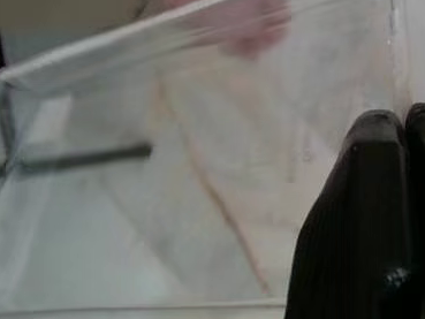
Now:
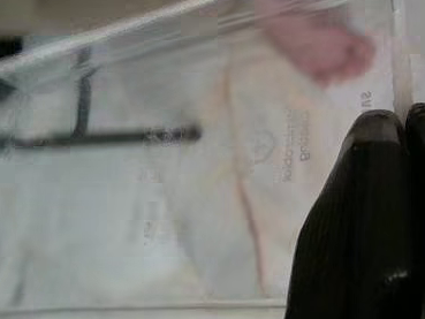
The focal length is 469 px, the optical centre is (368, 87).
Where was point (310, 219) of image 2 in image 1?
on the gripper
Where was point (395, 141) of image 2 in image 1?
on the gripper
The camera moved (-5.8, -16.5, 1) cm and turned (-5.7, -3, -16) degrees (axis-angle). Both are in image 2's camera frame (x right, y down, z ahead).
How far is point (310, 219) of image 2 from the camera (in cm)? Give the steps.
Same point in image 1: it moves with the camera, so can't triangulate
Depth ≈ 6.8 cm
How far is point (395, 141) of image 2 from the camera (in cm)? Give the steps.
Same point in image 1: it moves with the camera, so can't triangulate
Depth ≈ 7.5 cm
